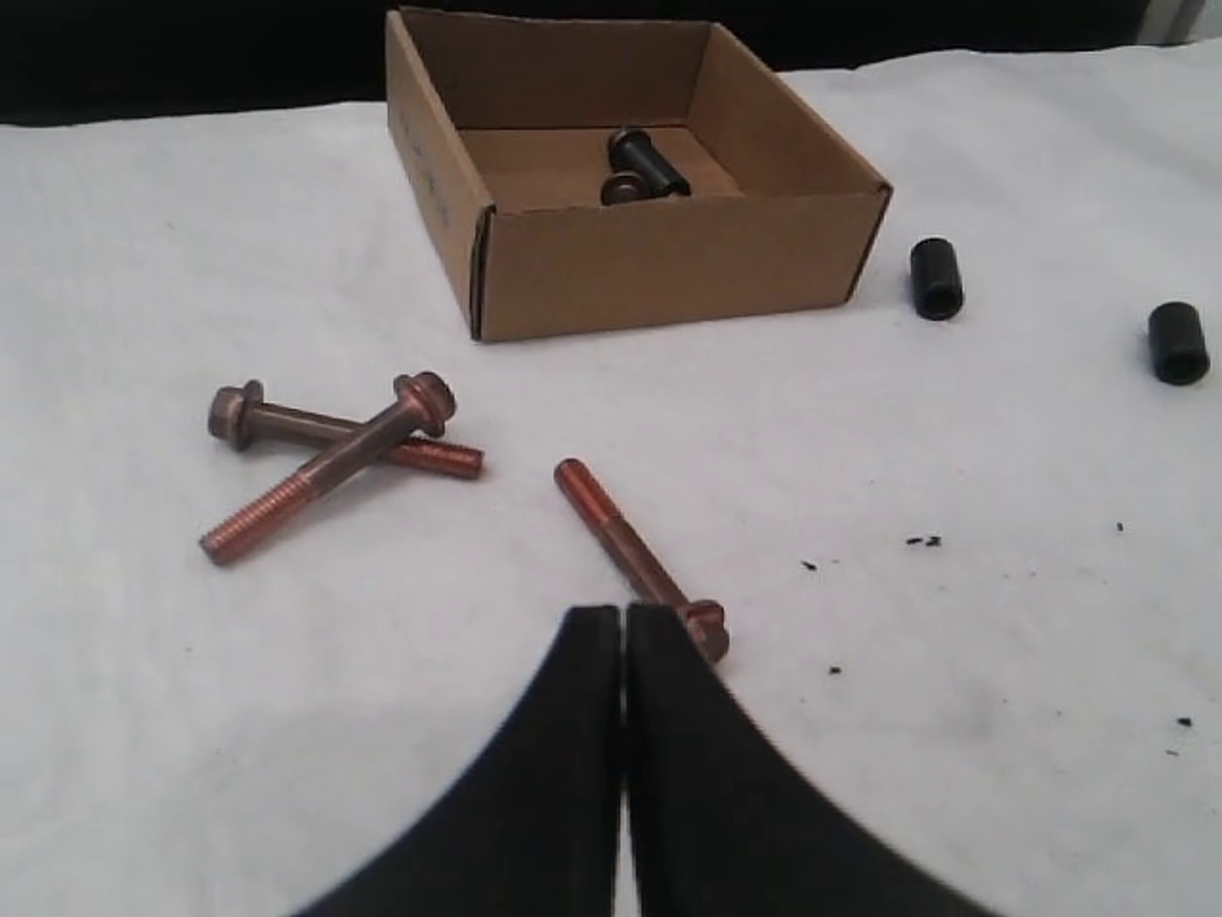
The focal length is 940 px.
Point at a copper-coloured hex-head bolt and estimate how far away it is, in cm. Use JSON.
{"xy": [422, 405], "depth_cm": 25.5}
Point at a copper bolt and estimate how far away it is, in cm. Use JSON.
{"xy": [579, 486], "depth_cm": 26.0}
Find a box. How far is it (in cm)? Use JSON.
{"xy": [506, 106], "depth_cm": 41.6}
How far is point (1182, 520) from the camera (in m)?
0.296
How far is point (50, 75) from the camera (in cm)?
40.6
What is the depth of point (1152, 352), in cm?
35.8
